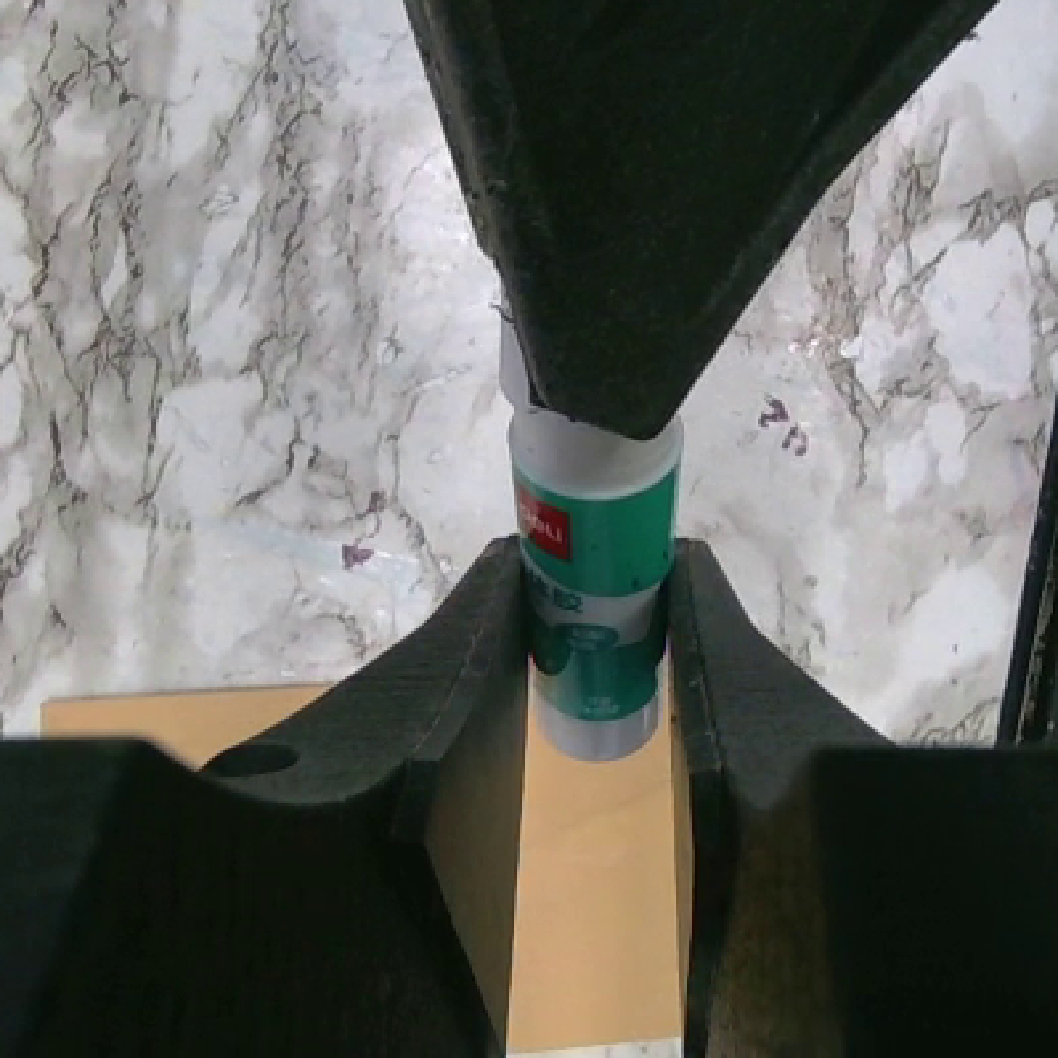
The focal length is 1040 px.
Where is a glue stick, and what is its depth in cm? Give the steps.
Position in the image: (597, 489)
Opposite edges: (520, 544), (671, 530)
Size in the image = √((671 − 520)² + (544 − 530)²) = 152 px
True size ≈ 1.8 cm
Distance = focal length × true size / size in the image = 1040 × 1.8 / 152 = 12.3 cm
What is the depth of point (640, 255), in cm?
8.7
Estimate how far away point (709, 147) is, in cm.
8.2
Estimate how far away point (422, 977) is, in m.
0.075
